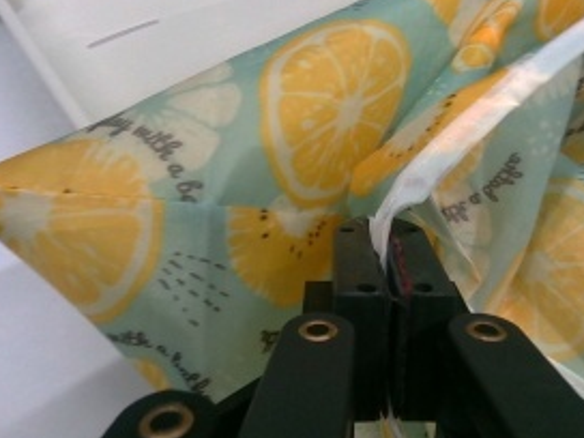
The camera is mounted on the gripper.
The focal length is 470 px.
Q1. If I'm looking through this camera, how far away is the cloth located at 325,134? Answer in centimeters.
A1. 11.8

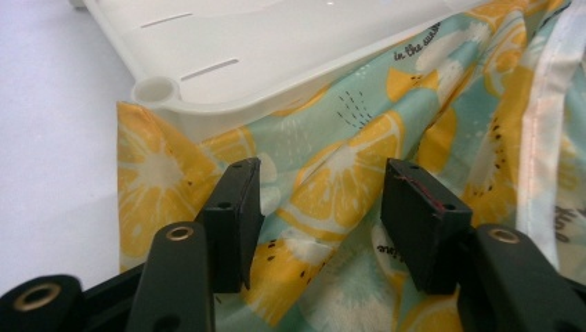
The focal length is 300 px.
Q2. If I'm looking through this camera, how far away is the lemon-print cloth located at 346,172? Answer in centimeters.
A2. 9.6

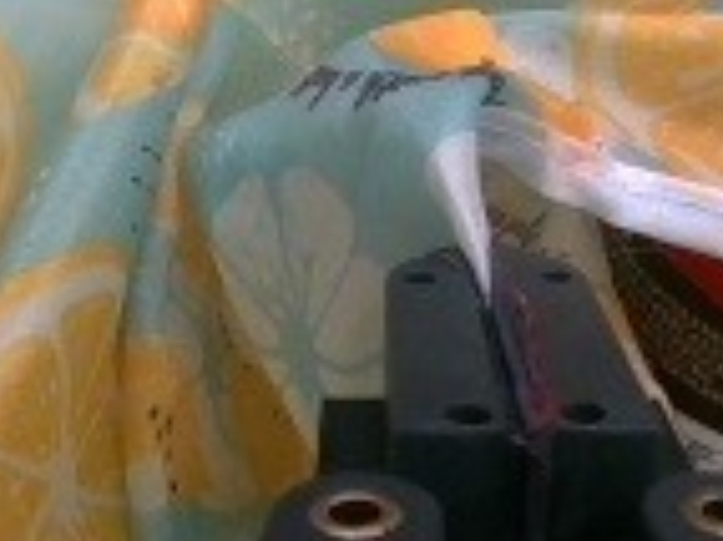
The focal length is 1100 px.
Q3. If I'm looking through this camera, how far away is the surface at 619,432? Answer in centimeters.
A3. 7.7

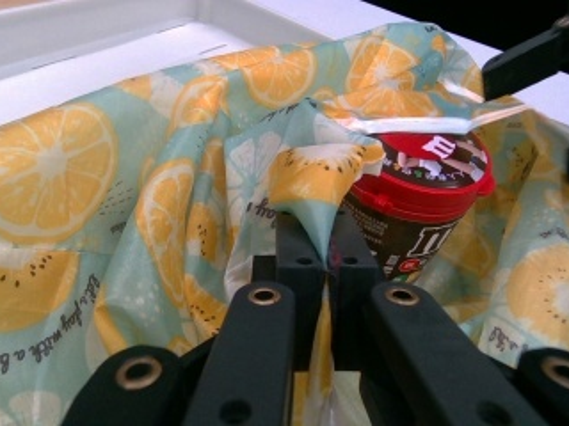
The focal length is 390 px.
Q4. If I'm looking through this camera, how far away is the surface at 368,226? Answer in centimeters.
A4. 16.0

